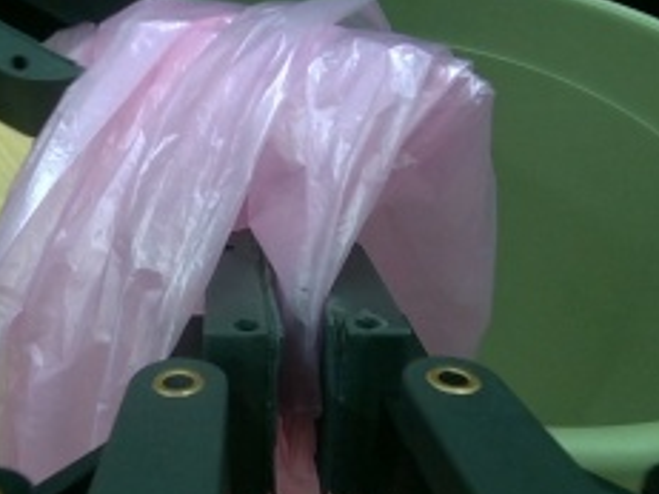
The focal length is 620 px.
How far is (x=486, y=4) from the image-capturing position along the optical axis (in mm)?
260

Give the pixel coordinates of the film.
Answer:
[172,152]

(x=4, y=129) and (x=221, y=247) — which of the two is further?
(x=4, y=129)

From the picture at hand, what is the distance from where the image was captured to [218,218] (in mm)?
96

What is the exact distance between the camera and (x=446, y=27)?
10.53 inches

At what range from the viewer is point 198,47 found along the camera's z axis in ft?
0.398

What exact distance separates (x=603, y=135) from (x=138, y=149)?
0.207m

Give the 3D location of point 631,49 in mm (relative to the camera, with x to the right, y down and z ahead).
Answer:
(108, -71, 242)

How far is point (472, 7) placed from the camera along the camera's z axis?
0.858 feet

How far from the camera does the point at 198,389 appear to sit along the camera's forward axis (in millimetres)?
67

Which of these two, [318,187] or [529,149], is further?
[529,149]

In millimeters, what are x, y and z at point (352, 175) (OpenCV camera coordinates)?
(3, -11, 101)

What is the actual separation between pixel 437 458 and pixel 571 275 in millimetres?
229

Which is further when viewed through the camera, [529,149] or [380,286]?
[529,149]

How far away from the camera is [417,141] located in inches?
4.47

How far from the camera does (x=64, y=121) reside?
0.104 meters

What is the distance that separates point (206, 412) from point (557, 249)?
9.53 inches

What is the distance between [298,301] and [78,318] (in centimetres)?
3.3

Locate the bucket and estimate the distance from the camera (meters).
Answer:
(657, 212), 0.241 meters
